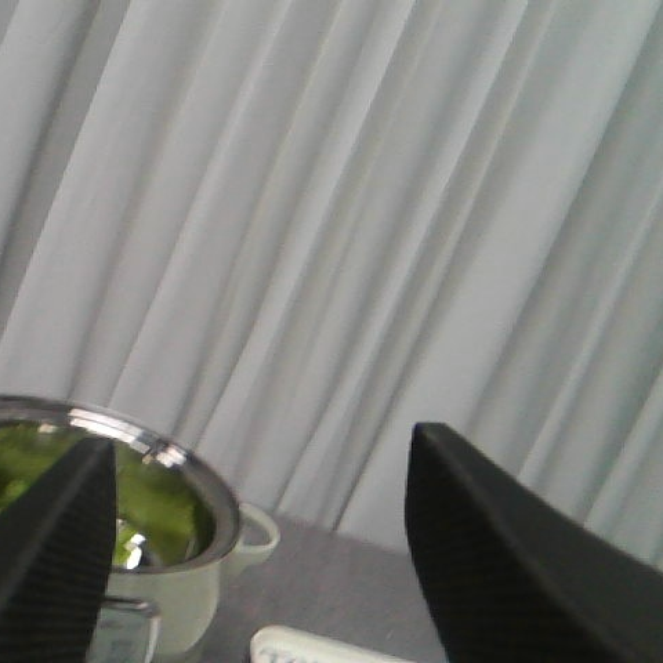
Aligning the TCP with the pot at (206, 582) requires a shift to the left.
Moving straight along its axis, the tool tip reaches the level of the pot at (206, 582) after 0.25m.
